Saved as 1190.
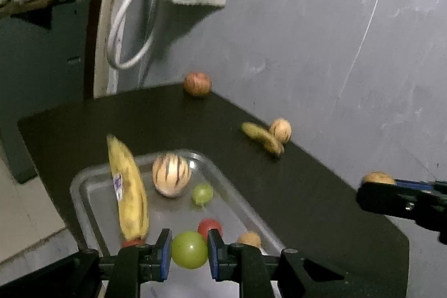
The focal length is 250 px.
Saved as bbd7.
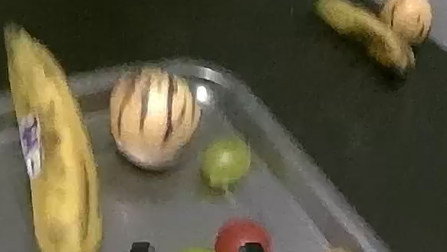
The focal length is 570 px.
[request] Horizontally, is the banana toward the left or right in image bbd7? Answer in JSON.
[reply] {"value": "left"}
